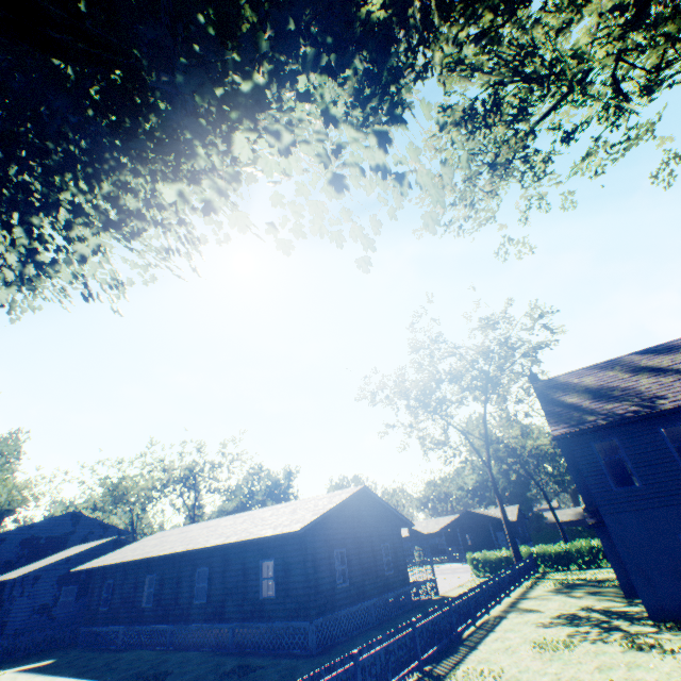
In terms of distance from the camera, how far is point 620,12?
3070 mm

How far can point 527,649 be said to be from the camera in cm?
1133

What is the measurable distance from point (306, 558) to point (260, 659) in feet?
13.4

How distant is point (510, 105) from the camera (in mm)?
10320

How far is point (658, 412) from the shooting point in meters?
14.2

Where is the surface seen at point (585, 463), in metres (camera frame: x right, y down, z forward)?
(10.99, 5.51, 15.26)

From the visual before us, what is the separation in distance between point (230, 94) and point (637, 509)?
771 inches

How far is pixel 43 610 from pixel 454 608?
29.2m

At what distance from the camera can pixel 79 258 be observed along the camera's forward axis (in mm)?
8852

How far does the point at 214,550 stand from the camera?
19.1 m

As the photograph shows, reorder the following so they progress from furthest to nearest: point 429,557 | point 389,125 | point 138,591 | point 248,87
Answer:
point 429,557
point 138,591
point 389,125
point 248,87

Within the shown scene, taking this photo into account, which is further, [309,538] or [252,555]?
[252,555]

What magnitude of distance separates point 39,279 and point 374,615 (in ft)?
96.5

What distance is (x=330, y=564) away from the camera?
1675 cm

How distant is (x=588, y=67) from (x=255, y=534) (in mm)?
19450

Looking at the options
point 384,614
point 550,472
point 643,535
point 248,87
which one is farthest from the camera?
point 550,472

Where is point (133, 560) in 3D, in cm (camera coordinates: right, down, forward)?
(-1271, 1349, 2091)

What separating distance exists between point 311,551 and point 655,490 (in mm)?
14792

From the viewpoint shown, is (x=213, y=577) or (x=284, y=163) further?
(x=213, y=577)

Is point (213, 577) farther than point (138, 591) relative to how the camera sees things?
No

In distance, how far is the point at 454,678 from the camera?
31.7 feet

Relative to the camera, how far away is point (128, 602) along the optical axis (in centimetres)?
2156

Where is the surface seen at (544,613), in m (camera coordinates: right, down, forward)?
(9.34, 12.51, 15.61)
